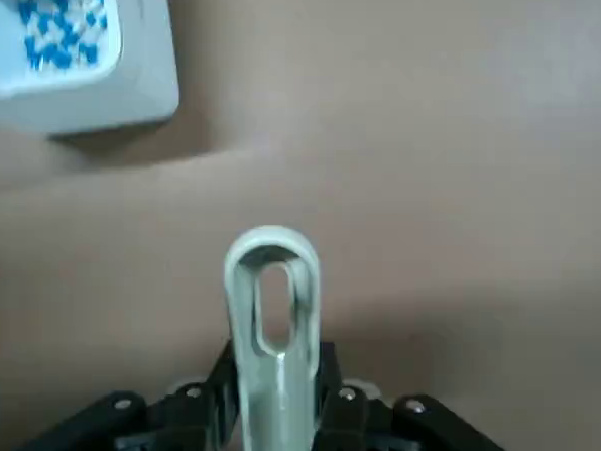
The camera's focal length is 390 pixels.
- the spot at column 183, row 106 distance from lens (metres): 0.349
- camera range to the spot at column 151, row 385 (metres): 0.358
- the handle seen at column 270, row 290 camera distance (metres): 0.350
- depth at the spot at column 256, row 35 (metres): 0.344
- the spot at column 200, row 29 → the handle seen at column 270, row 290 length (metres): 0.238
